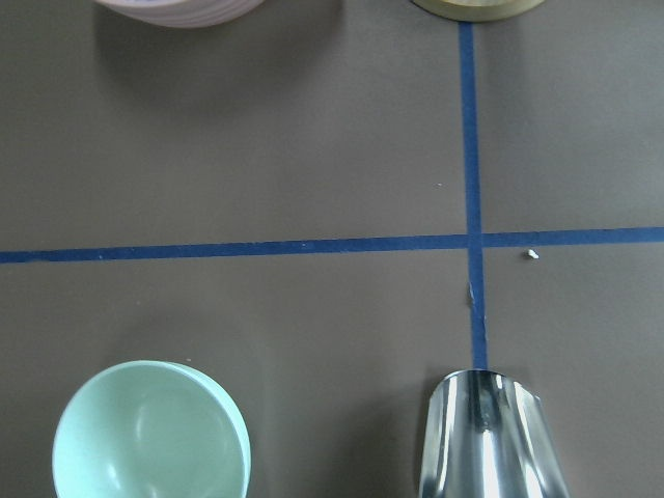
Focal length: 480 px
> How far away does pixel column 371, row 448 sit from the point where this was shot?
34.5 cm, roughly.
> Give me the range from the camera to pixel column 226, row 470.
Its depth is about 35.4 cm.
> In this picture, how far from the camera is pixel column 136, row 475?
Depth: 35.9 cm.
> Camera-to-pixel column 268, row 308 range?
Estimated at 36.1 cm.
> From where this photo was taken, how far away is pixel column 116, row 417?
Estimated at 35.5 cm.
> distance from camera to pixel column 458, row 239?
34.4 cm from the camera.
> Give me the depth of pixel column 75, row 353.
Maybe 38.1 cm.
